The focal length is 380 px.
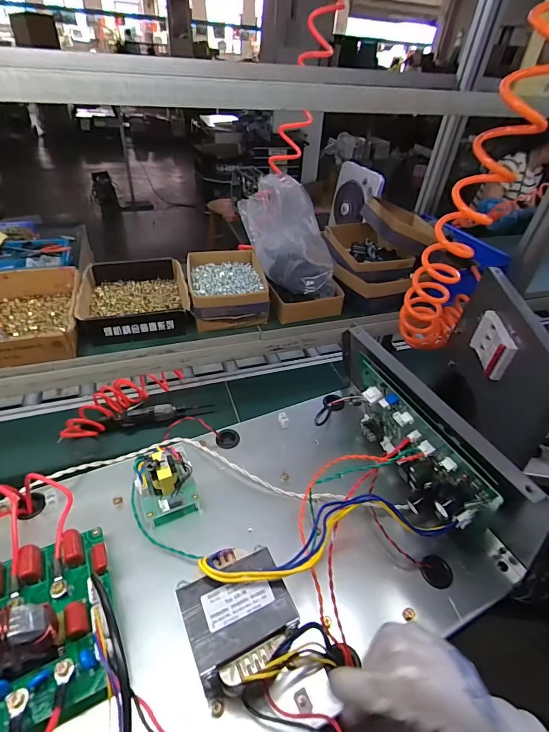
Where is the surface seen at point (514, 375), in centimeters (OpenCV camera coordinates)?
(31.1, 1.2, 48.7)

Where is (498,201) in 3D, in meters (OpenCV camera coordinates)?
(1.126, -0.827, 1.892)

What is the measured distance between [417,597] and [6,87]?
2.022ft

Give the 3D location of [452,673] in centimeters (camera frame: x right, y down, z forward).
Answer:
(11.6, 20.1, 24.6)

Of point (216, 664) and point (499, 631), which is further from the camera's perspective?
point (499, 631)

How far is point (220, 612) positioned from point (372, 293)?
0.594m

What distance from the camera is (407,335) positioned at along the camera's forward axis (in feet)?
2.079

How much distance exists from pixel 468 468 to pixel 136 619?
1.090 feet

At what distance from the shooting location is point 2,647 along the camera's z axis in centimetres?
24.7

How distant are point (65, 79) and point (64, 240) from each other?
1.558m

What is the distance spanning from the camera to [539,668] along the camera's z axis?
0.644 m

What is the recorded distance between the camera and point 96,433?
0.970 m

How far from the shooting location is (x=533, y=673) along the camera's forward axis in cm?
65.3

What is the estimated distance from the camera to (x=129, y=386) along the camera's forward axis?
1.052 m

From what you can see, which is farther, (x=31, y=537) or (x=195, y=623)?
(x=31, y=537)

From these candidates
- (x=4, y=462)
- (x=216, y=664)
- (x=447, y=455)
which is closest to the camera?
(x=216, y=664)

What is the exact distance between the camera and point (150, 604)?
0.362 metres

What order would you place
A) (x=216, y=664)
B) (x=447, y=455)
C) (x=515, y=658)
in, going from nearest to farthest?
(x=216, y=664)
(x=447, y=455)
(x=515, y=658)

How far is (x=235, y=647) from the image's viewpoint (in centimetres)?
25.6

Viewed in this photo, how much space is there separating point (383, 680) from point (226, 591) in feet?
0.385

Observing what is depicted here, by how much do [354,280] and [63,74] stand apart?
1.781 ft

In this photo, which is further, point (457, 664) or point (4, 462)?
point (4, 462)

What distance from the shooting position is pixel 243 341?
705 millimetres
